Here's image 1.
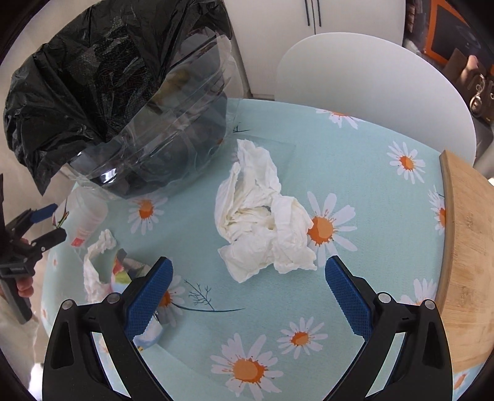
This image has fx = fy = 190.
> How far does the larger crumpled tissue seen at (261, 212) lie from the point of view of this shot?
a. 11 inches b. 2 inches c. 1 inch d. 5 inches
d
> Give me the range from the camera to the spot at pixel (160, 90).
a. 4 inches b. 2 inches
a
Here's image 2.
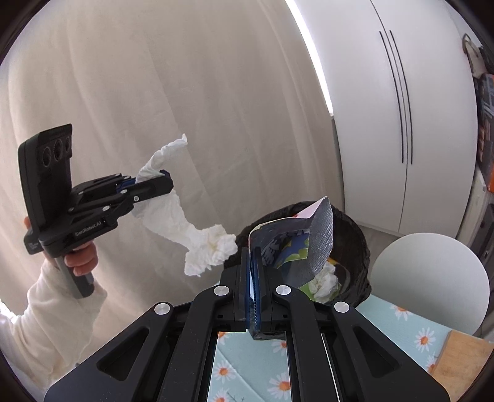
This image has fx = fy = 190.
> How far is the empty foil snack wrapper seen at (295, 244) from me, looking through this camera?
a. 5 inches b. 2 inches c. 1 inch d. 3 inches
a
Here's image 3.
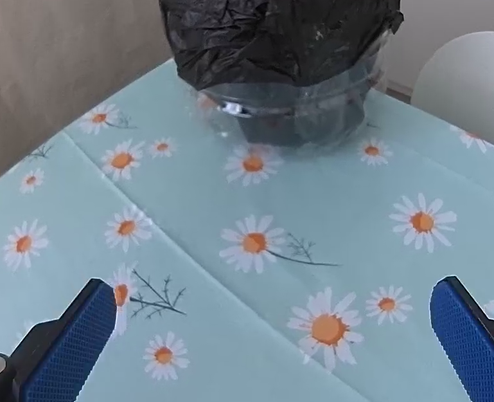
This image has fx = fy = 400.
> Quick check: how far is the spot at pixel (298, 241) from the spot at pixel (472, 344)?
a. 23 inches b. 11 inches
b
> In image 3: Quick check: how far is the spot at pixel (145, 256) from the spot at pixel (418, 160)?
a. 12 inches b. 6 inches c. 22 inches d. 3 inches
a
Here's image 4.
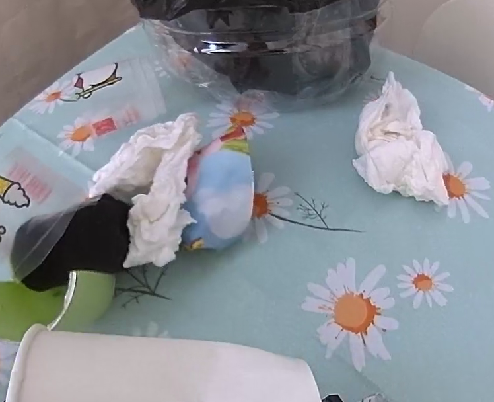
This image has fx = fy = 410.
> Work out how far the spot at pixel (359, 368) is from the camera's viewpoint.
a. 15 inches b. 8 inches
b
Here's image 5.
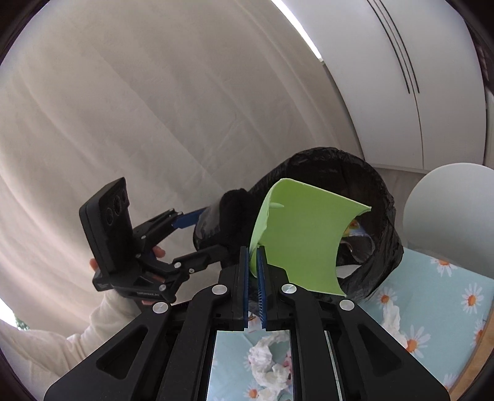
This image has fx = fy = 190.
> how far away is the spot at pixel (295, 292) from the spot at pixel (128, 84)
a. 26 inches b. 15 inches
a
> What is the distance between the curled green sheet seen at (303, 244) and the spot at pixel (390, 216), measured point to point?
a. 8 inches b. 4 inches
b
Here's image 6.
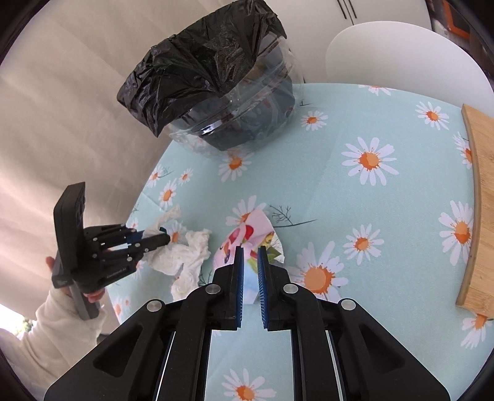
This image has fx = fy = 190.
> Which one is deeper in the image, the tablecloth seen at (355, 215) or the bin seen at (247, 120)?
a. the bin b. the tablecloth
a
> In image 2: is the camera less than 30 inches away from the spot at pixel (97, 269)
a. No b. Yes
b
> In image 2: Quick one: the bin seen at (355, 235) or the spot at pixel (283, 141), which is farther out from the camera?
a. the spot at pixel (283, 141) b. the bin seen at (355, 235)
a
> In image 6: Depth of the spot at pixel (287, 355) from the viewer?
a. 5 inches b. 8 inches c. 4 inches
a
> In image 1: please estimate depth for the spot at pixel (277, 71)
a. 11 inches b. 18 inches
a
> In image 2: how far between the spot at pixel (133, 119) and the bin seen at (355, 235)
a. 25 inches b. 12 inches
a
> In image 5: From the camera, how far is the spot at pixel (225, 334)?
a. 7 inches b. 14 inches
b
